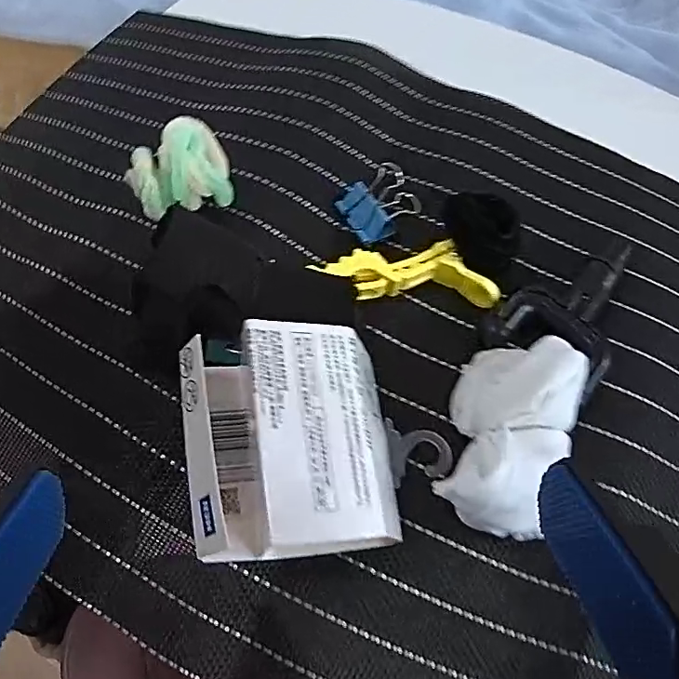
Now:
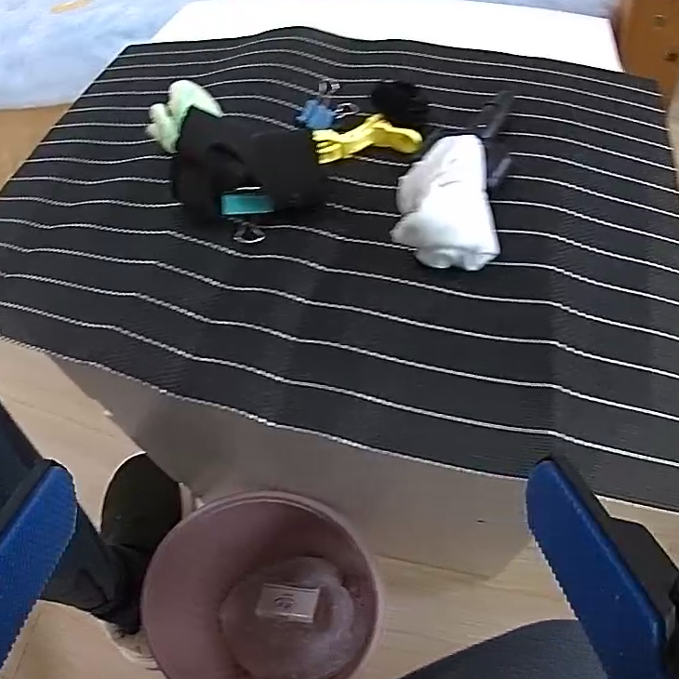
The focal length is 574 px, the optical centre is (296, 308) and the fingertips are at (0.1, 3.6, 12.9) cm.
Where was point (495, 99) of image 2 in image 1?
[605, 250]
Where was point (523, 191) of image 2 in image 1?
[613, 403]
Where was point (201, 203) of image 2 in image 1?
[169, 331]
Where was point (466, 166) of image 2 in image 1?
[557, 406]
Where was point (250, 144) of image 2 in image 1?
[254, 285]
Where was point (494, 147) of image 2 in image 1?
[595, 341]
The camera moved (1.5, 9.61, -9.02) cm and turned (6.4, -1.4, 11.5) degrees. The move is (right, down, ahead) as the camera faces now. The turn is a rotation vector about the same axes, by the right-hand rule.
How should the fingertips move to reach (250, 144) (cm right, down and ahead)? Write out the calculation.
Same point in image 1: (254, 285)
Lens distortion: small
Corrected for the turn = (254, 285) rotated by (-6.4, 1.4, -11.5) degrees = (271, 356)
Disparity in y = 356 - 144 = 212 px
Pixels from centre = 356 - 308 = 48 px
Depth = (focal length × move down - pixels from centre × move ahead) / disparity = (574 × 9.61 - 48 × (-9.02)) / 212 = (5516.14 - (-432.96)) / 212 = 5949.1 / 212 = 28.1 cm
Right of the camera ≈ -2.3 cm
Down from the camera ≈ -8.3 cm
From the fingertips = (right, down, depth) - fingertips = (-2.3, -8.3, 28.1) - (0.1, 3.6, 12.9) = (-2.4, -11.9, 15.2) cm
Between the fingers? no
